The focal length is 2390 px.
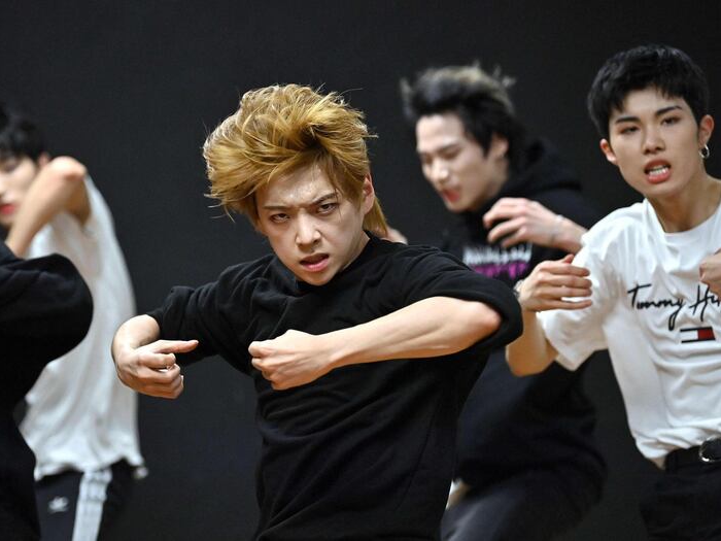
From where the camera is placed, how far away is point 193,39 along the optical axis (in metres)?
8.60

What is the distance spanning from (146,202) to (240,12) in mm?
761

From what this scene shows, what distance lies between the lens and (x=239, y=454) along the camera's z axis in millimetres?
8414

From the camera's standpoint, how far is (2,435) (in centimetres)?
479

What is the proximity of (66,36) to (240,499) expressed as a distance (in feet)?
5.92

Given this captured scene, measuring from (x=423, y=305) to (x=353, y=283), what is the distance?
41 cm

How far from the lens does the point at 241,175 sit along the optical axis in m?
3.94

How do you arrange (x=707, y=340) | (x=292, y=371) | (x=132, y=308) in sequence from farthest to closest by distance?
(x=132, y=308), (x=707, y=340), (x=292, y=371)

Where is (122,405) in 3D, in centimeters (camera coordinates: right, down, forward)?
(-70, 39, 700)

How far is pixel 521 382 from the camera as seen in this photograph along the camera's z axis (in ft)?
20.0

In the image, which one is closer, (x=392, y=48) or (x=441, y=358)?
(x=441, y=358)

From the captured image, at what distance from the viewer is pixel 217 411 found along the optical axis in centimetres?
848

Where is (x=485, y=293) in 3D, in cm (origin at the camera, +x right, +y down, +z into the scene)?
(19, 3, 362)

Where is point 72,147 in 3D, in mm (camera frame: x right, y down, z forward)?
(-1047, -446, 8695)

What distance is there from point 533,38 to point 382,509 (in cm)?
453

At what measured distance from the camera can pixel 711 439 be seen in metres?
4.53

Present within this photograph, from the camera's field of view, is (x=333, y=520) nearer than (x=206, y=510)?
Yes

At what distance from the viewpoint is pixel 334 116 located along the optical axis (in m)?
3.98

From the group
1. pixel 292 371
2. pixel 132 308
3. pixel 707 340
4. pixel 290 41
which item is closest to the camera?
pixel 292 371

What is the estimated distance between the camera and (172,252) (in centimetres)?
858

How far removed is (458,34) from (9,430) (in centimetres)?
378

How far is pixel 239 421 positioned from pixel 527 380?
254 centimetres

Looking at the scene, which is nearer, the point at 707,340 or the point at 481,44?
the point at 707,340
